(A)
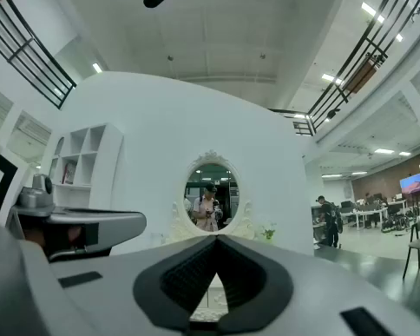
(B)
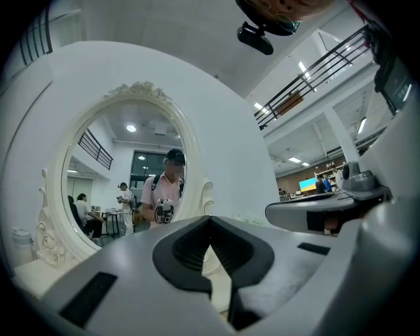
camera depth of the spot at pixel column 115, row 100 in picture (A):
147.0 centimeters.
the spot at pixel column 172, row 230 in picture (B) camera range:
7.3 centimeters.
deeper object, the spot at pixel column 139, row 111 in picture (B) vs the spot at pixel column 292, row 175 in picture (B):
The spot at pixel column 292, row 175 in picture (B).
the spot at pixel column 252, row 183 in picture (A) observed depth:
105.7 centimeters.
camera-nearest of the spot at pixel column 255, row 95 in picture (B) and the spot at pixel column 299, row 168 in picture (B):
The spot at pixel column 255, row 95 in picture (B).
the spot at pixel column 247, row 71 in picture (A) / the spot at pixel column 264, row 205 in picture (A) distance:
480.4 centimeters.
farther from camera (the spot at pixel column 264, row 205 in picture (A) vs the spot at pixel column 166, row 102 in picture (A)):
The spot at pixel column 166, row 102 in picture (A).
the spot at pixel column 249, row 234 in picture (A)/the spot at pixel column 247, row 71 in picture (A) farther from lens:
The spot at pixel column 247, row 71 in picture (A).
